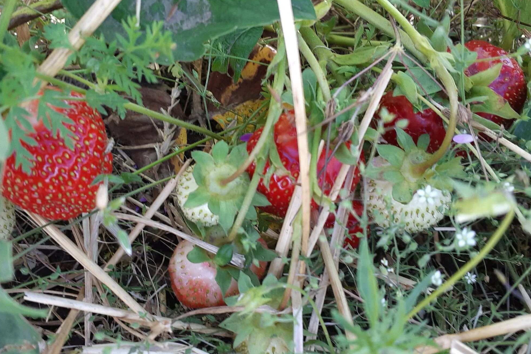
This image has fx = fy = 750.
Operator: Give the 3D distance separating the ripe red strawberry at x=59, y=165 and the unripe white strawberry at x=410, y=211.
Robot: approx. 9.8 cm
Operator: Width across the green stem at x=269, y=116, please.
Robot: approx. 0.3 cm
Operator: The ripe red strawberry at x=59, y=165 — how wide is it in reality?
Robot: approx. 3.3 cm
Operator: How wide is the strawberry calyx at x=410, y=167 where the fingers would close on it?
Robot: approx. 2.6 cm
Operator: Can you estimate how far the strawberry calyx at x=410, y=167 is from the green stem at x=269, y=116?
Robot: approx. 4.5 cm
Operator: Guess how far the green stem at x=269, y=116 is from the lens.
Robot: approx. 19.6 cm
